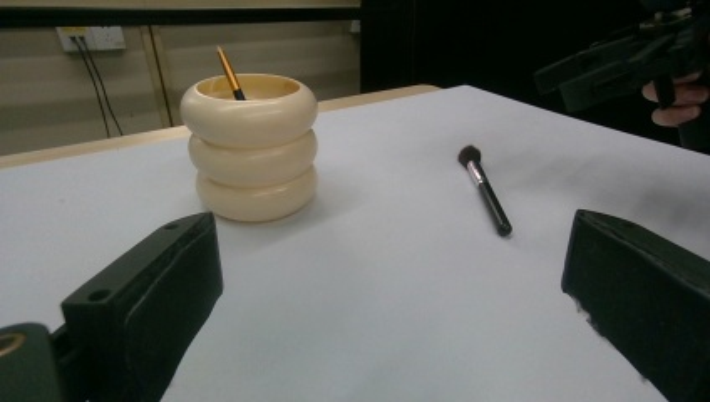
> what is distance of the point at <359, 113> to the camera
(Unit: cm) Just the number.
54.4
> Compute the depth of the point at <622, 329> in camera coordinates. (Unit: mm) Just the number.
73
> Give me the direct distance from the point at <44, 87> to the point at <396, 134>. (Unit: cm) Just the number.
126.0
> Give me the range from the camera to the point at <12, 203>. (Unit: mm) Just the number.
303
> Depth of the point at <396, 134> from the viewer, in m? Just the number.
0.478
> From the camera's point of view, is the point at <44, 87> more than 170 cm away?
no
